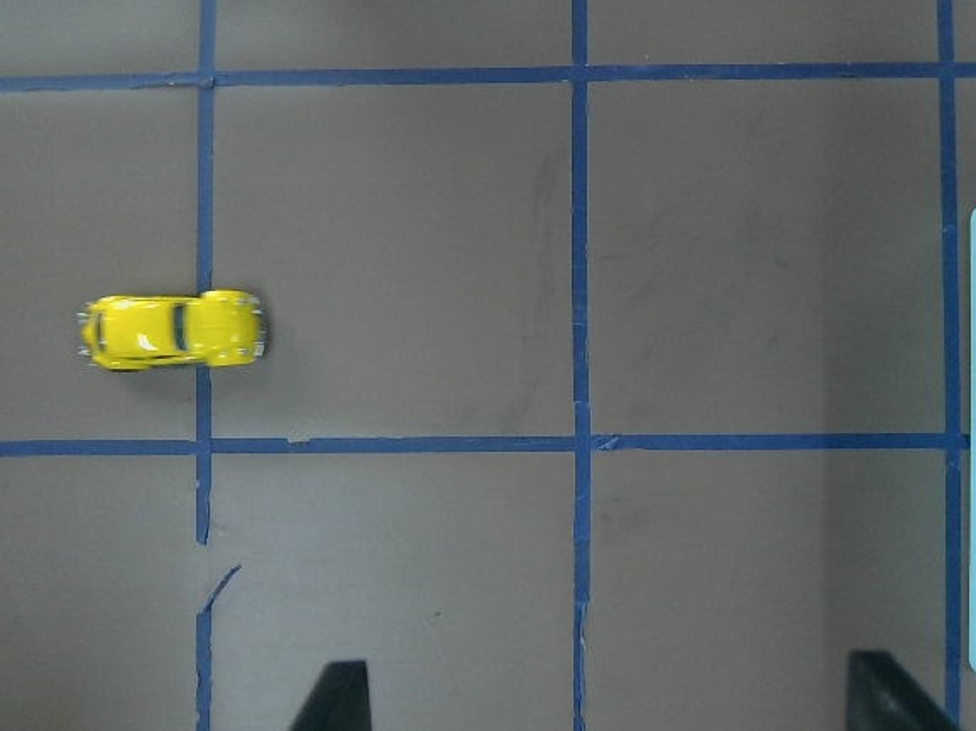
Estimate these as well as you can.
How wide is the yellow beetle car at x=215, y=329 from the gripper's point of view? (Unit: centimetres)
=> 4.2 cm
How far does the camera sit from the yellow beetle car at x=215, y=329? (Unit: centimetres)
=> 48.7 cm
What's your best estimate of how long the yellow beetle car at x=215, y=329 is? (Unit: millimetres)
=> 117 mm
